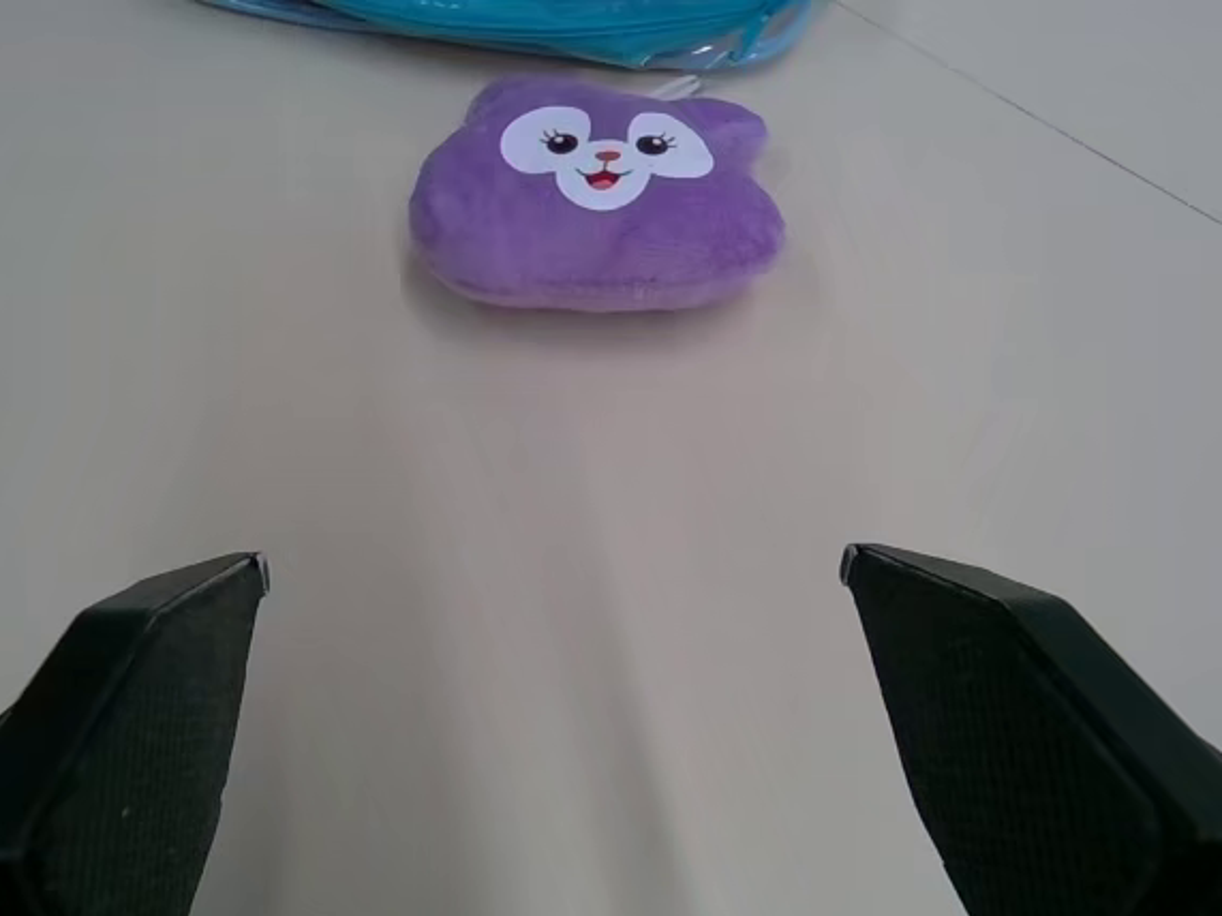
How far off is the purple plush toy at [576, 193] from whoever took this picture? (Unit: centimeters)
22.4 cm.
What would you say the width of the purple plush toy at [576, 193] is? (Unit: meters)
0.096 m.
